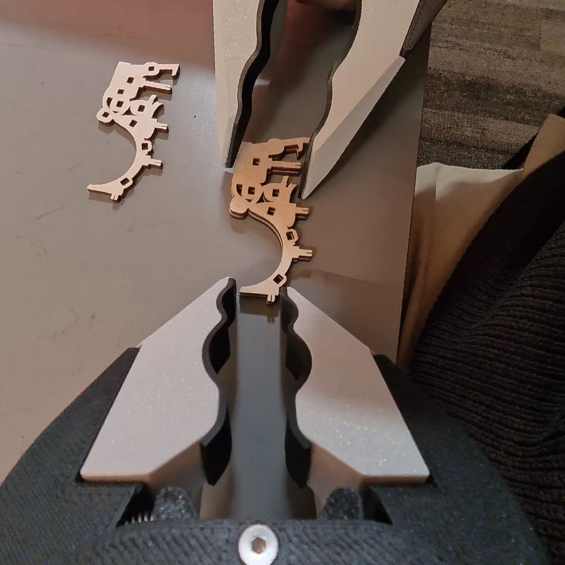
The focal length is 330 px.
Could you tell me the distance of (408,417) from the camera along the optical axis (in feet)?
0.243

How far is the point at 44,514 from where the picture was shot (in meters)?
0.051

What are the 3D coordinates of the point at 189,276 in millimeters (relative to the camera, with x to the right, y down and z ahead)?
(-45, -1, 158)

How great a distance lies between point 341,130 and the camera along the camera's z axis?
0.152 metres

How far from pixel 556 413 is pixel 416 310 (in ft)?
0.335

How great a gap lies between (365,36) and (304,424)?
0.142m

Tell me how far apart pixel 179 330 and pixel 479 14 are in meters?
1.686

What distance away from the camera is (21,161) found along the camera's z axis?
17.3 centimetres

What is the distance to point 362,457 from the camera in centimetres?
6.4

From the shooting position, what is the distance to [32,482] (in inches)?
2.18

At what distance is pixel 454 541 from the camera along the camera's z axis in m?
0.051

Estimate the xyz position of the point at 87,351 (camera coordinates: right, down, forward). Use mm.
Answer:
(-88, 33, 142)

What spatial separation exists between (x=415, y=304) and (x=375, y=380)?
0.168 meters

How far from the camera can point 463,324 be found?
7.88 inches

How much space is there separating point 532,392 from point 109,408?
17.7 centimetres

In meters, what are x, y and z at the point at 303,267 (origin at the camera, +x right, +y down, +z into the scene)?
(0.010, -0.005, 0.162)

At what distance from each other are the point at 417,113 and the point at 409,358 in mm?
146

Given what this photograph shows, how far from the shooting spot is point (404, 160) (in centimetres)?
18.7
